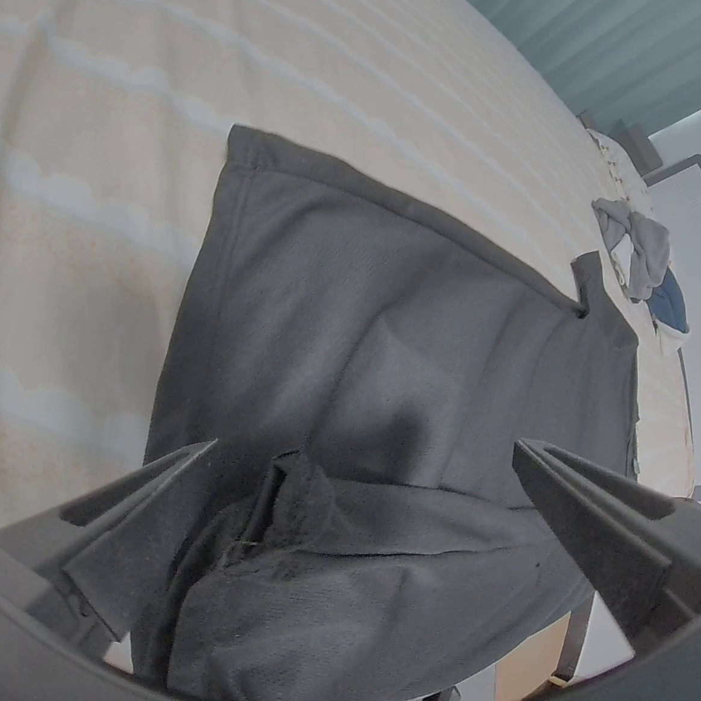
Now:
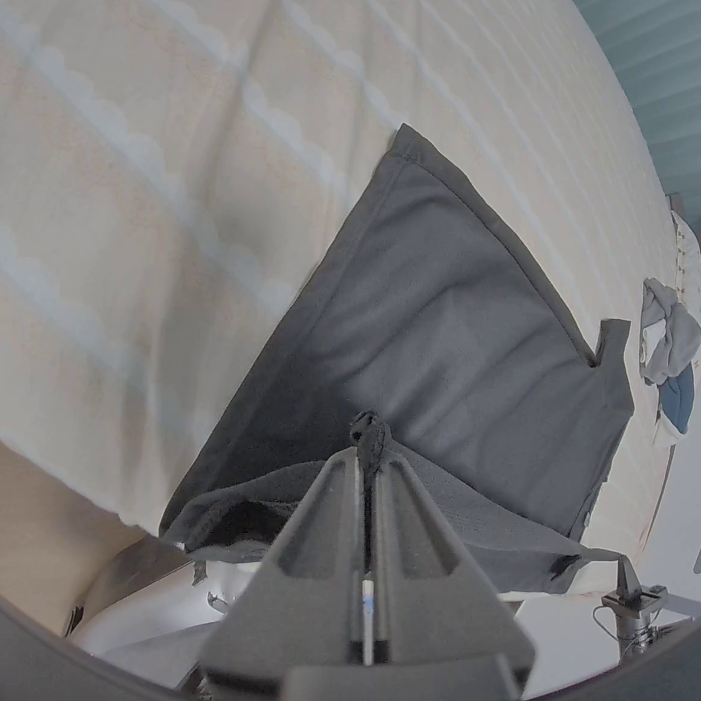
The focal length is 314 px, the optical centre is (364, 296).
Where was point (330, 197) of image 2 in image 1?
[155, 263]
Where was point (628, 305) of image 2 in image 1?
[588, 236]
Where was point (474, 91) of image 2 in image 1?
[332, 64]
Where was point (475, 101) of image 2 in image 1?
[337, 74]
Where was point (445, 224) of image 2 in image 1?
[339, 234]
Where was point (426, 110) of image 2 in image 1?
[270, 102]
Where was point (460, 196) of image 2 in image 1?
[348, 189]
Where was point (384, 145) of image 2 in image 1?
[220, 162]
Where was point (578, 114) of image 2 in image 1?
[464, 61]
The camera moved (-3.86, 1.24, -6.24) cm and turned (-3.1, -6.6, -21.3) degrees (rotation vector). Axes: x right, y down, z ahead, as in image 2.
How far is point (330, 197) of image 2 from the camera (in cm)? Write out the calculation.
Same point in image 1: (155, 263)
Lens distortion: too large to triangulate
Depth ≈ 17.9 cm
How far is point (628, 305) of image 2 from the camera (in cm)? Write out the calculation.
Same point in image 1: (588, 236)
Lens distortion: too large to triangulate
Depth ≈ 48.3 cm
